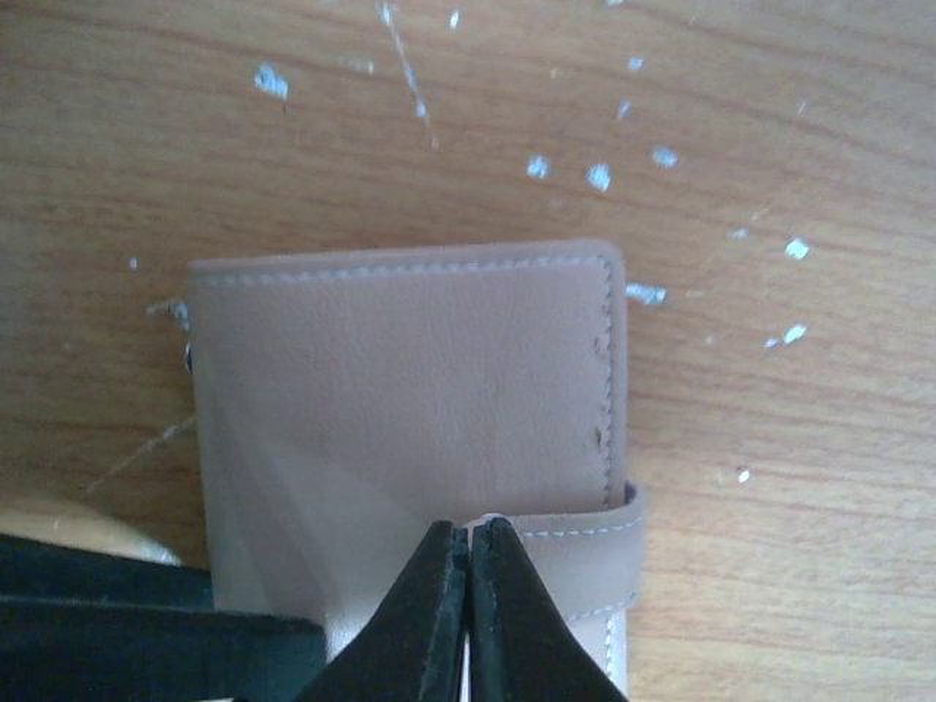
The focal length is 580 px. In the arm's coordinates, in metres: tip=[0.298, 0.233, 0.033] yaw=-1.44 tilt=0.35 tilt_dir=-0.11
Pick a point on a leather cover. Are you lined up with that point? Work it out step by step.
Leather cover: at (385, 394)
Spot straight below the gripper: (466, 486)
Gap right in the image: about -0.015 m
Gap up in the image: about 0.024 m
Image right, in the arm's axes = (cos(yaw), sin(yaw)) = (cos(-1.44), sin(-1.44)) = (0.130, -0.991)
Image up, in the arm's axes = (-sin(yaw), cos(yaw)) = (0.991, 0.130)
Move = gap right * image right + gap up * image up = -0.015 * (0.130, -0.991) + 0.024 * (0.991, 0.130) = (0.022, 0.018) m
Target = tip + move = (0.298, 0.233) + (0.022, 0.018) = (0.320, 0.251) m
Distance to move = sqrt(0.022^2 + 0.018^2) = 0.028 m
Lined up (within 0.02 m)? 0.028 >= 0.02, so no
